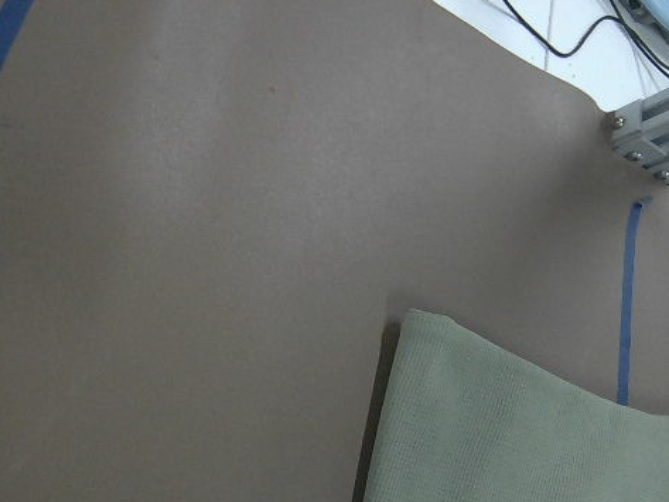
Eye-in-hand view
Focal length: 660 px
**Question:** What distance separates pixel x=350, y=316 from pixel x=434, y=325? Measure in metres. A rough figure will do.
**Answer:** 0.05 metres

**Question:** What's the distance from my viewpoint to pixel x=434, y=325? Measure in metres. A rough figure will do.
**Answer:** 0.35 metres

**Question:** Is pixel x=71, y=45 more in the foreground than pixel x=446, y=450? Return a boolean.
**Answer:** true

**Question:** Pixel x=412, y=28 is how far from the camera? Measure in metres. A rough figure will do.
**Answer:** 0.41 metres

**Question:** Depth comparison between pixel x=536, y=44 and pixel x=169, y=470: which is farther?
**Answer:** pixel x=536, y=44

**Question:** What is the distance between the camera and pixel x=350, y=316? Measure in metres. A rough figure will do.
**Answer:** 0.33 metres

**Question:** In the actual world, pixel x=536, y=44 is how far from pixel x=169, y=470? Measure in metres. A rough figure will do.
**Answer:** 0.54 metres

